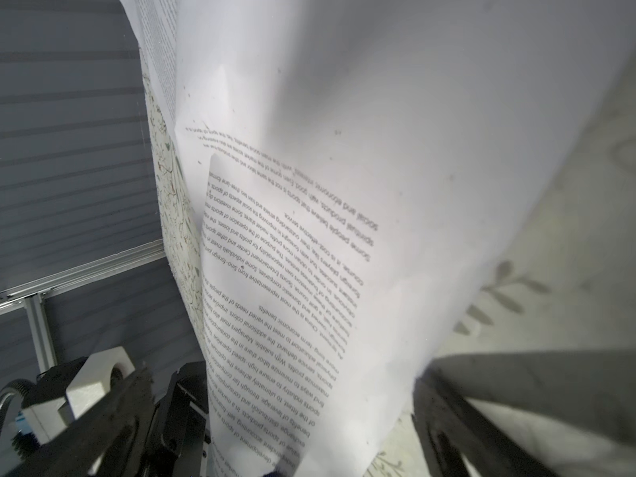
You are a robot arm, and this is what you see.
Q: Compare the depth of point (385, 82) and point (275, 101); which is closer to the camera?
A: Point (385, 82)
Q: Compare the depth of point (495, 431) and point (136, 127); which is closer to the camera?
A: Point (495, 431)
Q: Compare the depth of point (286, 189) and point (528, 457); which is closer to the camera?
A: Point (528, 457)
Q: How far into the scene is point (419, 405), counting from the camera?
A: 0.103 m
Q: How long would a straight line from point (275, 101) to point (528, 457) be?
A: 0.122 m
